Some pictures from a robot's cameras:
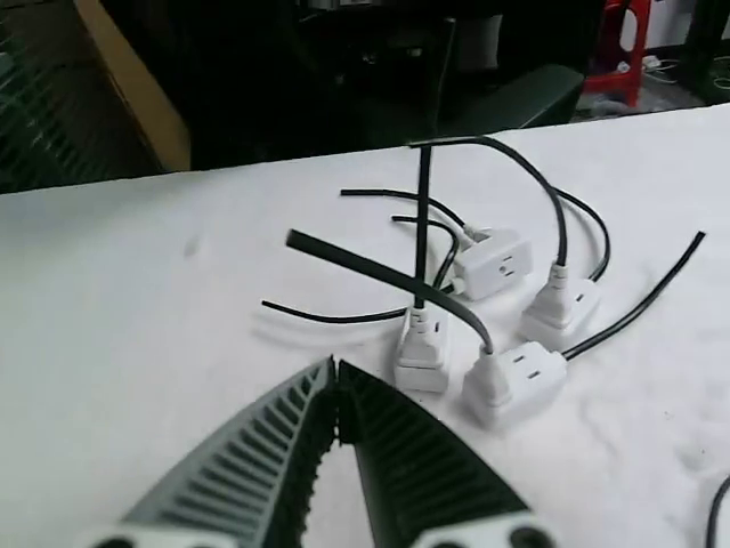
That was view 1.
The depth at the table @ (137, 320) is fourteen inches.
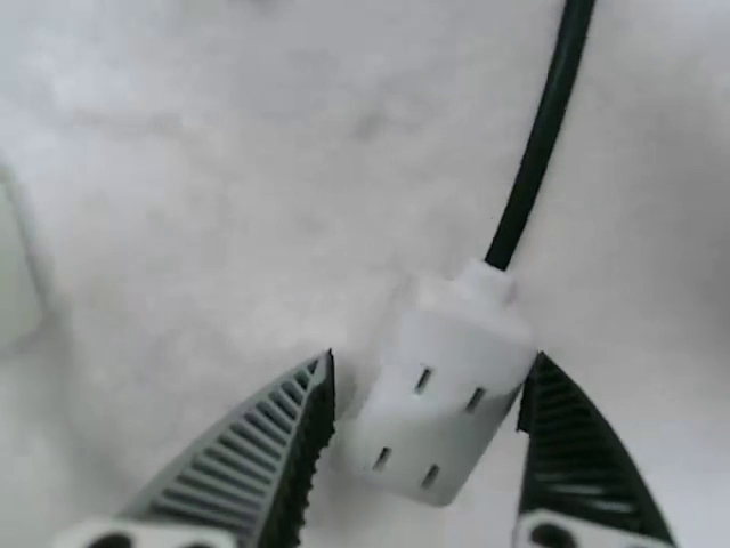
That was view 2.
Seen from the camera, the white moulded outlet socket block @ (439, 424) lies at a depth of five inches.
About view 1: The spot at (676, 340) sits twelve inches from the camera.
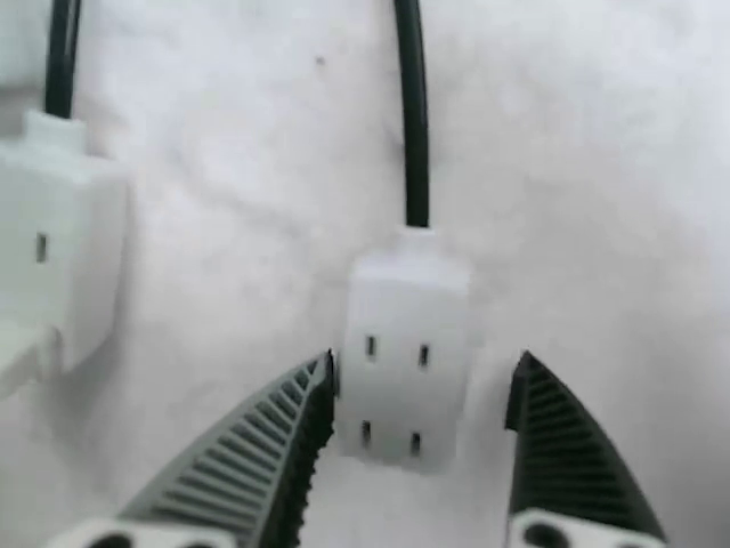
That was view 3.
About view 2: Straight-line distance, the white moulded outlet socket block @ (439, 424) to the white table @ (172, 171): three inches.
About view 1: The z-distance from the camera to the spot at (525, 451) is ten inches.
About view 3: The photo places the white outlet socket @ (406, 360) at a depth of four inches.
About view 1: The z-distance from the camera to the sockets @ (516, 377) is ten inches.
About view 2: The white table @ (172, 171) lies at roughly five inches from the camera.
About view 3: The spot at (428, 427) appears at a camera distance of five inches.
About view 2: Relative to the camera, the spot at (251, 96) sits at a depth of four inches.
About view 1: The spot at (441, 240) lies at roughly fifteen inches from the camera.
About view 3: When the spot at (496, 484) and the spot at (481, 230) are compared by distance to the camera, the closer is the spot at (481, 230).
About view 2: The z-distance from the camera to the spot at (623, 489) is three inches.
